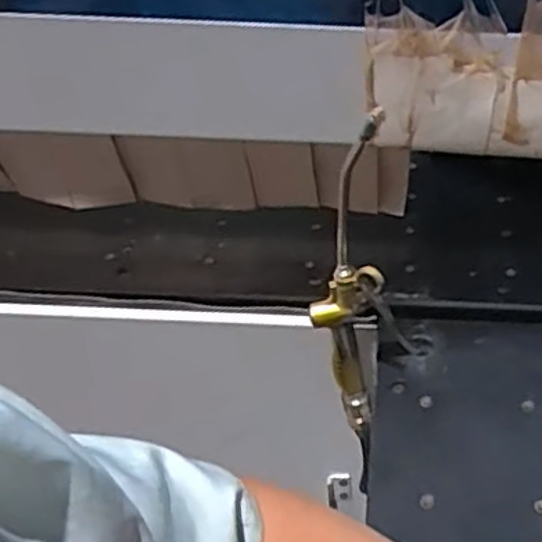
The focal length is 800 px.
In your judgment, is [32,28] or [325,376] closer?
[32,28]

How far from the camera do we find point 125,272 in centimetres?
69.7

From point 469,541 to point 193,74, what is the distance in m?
0.332

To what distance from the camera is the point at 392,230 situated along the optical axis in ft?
2.377

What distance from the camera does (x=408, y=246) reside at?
0.723 metres

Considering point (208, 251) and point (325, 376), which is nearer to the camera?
point (208, 251)

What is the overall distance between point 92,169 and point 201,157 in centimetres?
8.1

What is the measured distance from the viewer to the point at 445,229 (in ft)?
2.387

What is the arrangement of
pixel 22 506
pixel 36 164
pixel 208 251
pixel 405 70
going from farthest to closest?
pixel 208 251
pixel 36 164
pixel 405 70
pixel 22 506

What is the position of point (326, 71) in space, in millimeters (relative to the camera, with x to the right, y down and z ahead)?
(35, -124, 494)

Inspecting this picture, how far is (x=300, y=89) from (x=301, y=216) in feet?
0.708

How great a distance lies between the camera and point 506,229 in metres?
0.708

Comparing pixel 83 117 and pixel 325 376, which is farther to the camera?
pixel 325 376

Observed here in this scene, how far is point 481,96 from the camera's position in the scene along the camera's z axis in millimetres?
483

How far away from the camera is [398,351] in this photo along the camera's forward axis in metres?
0.595

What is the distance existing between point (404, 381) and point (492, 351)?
7.6cm

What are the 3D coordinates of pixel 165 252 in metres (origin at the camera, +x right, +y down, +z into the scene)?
(-0.088, -0.016, 0.709)

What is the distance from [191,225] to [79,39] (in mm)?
241

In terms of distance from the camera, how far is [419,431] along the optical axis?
1.778 feet

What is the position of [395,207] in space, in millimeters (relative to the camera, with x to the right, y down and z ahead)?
(101, -52, 639)

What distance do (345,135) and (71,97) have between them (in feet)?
0.583

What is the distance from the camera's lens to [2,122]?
0.555m

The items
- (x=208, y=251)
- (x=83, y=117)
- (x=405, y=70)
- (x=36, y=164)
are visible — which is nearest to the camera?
(x=405, y=70)
